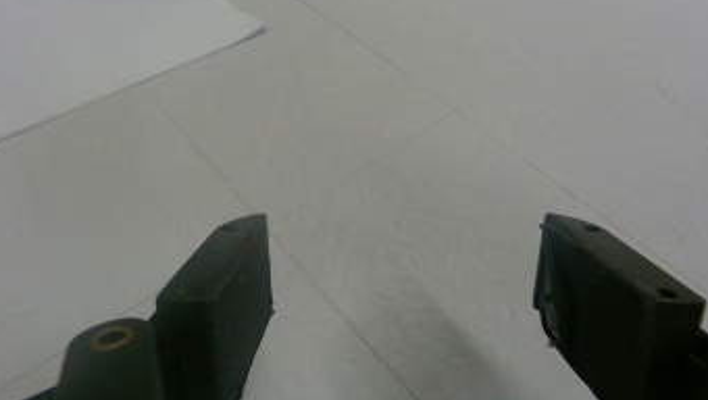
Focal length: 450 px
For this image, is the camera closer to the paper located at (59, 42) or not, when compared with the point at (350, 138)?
nope
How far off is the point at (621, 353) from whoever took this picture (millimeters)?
70 mm
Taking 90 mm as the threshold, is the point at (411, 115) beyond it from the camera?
yep
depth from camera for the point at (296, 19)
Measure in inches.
8.7 in
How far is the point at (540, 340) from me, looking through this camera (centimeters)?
12.7 cm
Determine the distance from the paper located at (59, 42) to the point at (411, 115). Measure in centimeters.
15.7 cm
